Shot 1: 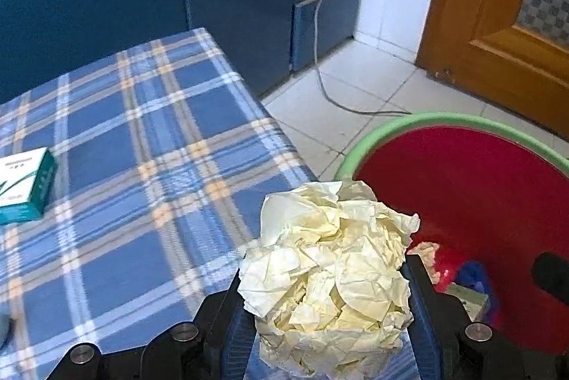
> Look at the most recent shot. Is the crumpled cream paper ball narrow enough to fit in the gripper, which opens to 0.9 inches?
nope
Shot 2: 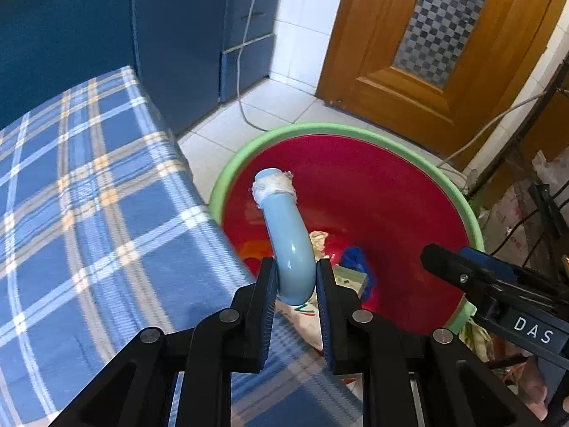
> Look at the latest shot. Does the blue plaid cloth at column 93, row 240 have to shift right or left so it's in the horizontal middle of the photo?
right
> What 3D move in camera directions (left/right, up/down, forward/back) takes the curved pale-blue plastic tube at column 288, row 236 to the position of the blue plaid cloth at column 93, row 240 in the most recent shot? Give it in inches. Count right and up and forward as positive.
[-4.8, -0.3, 0.1]
